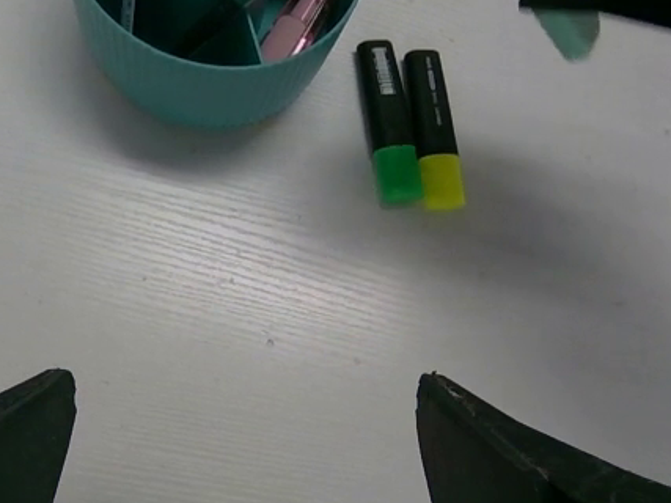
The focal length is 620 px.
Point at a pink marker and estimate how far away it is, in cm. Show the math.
Pixel: (299, 22)
Edge pixels: (285, 5), (320, 26)
Span in pixels = sqrt((320 - 285)^2 + (26 - 5)^2) = 41 px
True span: about 2.3 cm
Depth = focal length * true span / span in pixels = 620 * 2.3 / 41 = 34.8 cm
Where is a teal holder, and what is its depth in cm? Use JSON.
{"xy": [225, 88], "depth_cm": 30.0}
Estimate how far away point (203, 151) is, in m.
0.37
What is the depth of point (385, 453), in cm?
36.9
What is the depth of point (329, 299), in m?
0.37
